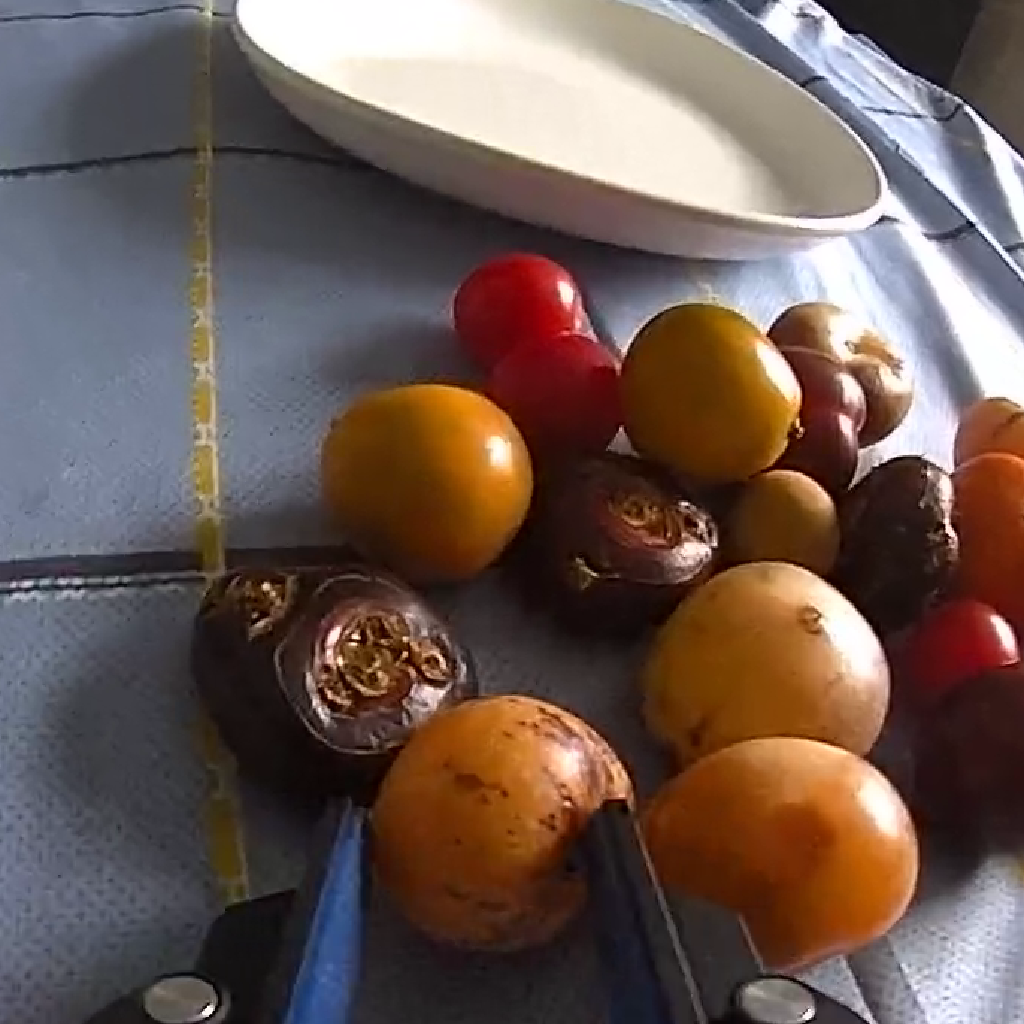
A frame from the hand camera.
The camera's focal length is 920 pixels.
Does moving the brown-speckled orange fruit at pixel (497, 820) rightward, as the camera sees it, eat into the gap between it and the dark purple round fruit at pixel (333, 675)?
no

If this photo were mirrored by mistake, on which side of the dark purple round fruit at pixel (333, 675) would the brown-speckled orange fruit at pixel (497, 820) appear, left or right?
left

